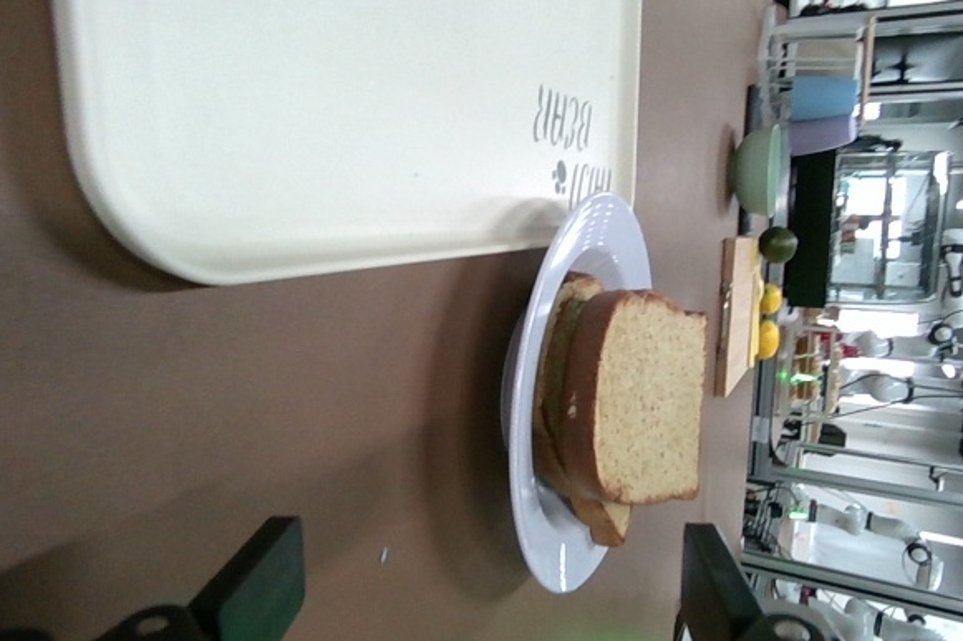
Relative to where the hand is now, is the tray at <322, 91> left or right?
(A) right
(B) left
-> B
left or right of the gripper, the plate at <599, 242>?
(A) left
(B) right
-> B
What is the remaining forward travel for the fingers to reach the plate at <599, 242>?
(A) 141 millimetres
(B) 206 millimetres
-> B
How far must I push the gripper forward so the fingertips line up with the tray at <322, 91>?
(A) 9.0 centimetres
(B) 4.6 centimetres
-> B
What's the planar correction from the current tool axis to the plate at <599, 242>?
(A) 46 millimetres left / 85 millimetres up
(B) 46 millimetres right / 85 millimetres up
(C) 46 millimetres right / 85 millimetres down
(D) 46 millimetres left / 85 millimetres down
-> B
